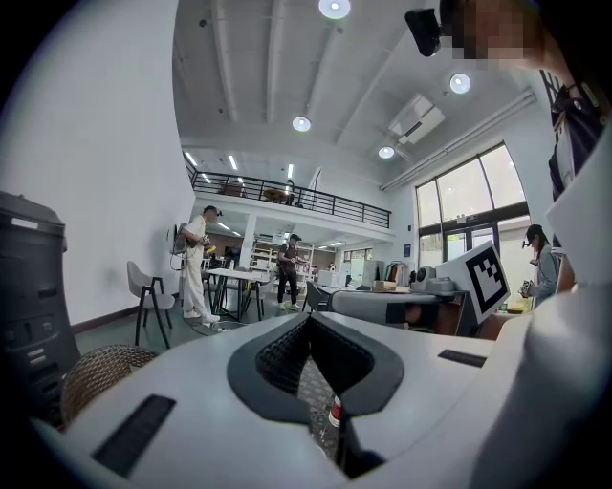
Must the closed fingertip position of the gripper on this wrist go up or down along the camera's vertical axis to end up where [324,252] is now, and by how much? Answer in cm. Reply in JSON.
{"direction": "down", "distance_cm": 43.5}

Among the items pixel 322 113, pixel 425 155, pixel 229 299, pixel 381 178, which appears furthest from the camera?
pixel 381 178

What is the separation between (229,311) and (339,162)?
232.26 inches

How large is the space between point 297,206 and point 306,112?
338.8 centimetres

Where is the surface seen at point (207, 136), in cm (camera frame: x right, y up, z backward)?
(-388.6, 421.4, -419.8)

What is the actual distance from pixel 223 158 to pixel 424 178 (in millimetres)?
8313

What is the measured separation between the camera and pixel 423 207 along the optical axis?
160.55 inches

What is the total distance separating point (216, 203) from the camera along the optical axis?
13.280ft

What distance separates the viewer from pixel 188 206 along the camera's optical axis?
2237 millimetres

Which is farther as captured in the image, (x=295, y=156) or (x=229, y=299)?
(x=295, y=156)

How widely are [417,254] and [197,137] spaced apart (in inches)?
358.89

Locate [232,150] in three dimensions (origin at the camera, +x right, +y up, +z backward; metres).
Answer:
(-2.747, 3.485, -4.498)

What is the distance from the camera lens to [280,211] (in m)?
4.372

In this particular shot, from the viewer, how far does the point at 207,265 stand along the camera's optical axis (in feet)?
20.701

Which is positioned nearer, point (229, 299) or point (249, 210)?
point (229, 299)

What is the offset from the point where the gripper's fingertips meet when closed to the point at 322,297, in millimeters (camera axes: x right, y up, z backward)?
(217, -705, -1843)

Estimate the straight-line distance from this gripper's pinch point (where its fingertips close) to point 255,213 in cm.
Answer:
451.7

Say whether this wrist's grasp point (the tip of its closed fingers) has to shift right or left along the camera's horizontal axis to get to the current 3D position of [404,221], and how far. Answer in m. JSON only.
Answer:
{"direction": "right", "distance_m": 3.490}

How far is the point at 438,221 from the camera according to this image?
3461 mm

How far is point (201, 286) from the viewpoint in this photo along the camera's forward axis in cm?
171.6

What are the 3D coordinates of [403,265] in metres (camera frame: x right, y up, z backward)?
(3.104, -0.690, -4.142)

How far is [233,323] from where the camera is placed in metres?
1.865

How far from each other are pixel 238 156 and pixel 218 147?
52.81 inches

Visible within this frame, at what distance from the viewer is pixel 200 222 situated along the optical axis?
5.799ft

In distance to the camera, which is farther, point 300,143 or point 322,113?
point 300,143

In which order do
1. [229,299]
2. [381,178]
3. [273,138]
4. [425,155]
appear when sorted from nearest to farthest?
[229,299] < [425,155] < [273,138] < [381,178]

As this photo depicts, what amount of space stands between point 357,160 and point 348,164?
1.495ft
